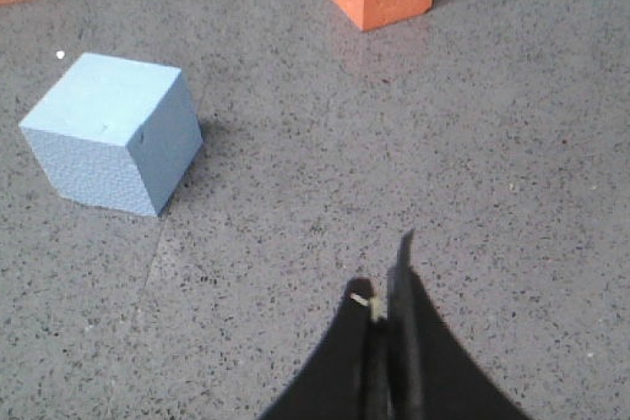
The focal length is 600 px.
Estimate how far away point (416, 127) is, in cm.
39.1
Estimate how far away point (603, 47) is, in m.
0.455
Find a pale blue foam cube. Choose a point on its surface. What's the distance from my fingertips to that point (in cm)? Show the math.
Where the fingertips would meet: pixel (389, 322), depth ≈ 11.7 cm
Pale blue foam cube: pixel (112, 134), depth ≈ 30.1 cm
Forward = object depth - fingertip depth = 30.1 - 11.7 = 18.4 cm
Right of the fingertips ≈ -13.3 cm
Down from the fingertips ≈ -4.3 cm
Total distance = √(forward² + right² + down²) = √(18.4² + (-13.3)² + (-4.3)²) = 23.1 cm
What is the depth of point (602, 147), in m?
0.383
